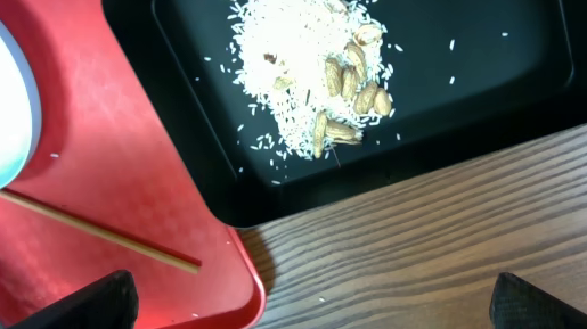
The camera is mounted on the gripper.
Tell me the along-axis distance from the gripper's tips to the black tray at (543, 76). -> ~16.8 cm.
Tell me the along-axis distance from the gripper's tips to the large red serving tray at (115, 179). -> ~20.6 cm.
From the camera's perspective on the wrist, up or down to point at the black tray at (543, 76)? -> Up.
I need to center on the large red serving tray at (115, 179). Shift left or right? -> Left.
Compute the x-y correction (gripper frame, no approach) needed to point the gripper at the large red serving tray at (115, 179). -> Left 17.2 cm, down 8.0 cm.
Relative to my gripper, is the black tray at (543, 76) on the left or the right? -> Right.
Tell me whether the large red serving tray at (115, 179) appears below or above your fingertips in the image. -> Above.
